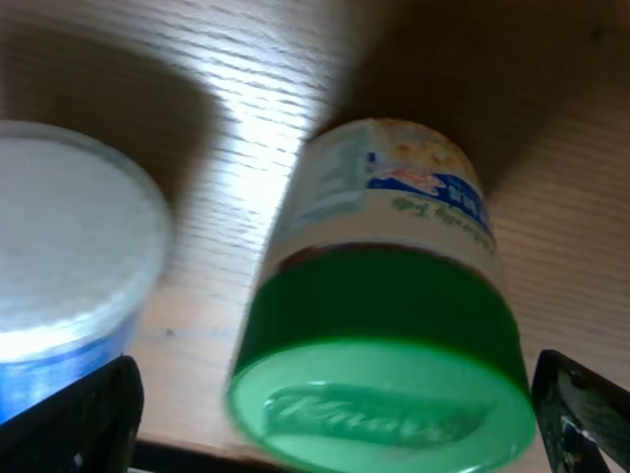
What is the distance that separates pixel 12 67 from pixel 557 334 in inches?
9.30

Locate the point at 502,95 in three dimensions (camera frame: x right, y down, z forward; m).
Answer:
(0.055, -0.041, 0.122)

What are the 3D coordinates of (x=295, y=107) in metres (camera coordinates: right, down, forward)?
(-0.006, -0.041, 0.135)

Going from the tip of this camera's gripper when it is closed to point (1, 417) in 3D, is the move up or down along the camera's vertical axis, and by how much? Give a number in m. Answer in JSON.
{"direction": "down", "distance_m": 0.018}

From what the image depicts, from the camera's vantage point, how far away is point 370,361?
77 mm

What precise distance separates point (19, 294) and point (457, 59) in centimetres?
13.5

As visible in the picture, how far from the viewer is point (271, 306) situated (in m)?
0.09

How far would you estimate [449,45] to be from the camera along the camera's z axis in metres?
0.12

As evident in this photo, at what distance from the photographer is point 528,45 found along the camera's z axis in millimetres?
112

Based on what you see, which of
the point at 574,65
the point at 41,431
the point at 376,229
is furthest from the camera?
the point at 574,65

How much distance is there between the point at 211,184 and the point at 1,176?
6.3 cm

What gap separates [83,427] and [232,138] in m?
0.10

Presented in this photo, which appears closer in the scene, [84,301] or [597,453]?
[597,453]

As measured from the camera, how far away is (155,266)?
146 mm

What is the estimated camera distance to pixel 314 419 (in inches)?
3.50

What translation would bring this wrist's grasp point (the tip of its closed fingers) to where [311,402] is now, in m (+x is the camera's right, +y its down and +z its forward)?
(-0.004, -0.001, -0.010)

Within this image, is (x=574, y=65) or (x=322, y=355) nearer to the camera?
(x=322, y=355)

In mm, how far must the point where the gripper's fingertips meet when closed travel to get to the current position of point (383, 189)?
48

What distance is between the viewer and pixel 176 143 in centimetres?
15.1

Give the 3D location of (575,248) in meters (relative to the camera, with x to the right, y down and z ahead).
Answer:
(0.098, 0.005, 0.156)

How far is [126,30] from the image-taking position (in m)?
0.13

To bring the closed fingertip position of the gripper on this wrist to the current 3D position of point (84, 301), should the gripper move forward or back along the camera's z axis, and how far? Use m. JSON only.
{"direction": "forward", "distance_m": 0.026}

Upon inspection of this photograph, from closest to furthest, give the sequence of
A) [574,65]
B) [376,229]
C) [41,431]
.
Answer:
[41,431] < [376,229] < [574,65]

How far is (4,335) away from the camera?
11.1cm

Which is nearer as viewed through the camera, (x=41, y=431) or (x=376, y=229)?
(x=41, y=431)

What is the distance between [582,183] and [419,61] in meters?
0.07

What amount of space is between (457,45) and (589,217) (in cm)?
8.0
